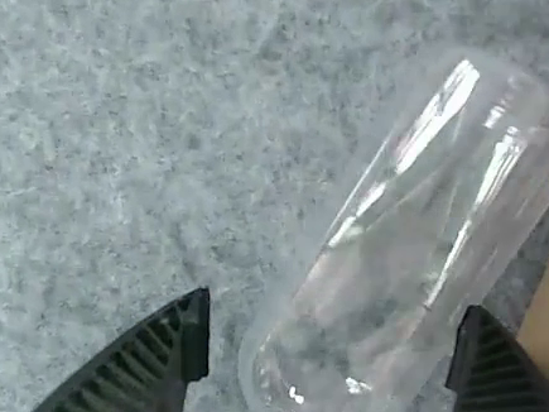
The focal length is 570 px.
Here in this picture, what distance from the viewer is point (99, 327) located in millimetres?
185

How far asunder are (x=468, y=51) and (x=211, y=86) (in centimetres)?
7.5

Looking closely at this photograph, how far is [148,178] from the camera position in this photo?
0.18m

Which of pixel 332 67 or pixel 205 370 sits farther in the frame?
pixel 332 67

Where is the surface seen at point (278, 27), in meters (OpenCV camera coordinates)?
(0.001, -0.053, 0.170)

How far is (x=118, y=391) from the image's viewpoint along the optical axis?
0.10 meters

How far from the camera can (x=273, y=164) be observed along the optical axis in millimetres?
169

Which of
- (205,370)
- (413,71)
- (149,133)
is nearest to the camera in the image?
(205,370)

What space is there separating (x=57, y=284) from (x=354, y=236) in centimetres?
10.1

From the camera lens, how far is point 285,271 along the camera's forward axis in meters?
0.17

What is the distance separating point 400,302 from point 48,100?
0.436ft

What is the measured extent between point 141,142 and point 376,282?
0.09 metres

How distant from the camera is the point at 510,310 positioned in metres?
0.15

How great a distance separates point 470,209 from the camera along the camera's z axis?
0.491 ft

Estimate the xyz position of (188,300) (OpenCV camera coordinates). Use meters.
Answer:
(-0.019, 0.021, 0.128)

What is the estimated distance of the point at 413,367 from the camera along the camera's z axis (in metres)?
0.15

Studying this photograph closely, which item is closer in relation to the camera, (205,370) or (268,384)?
(205,370)
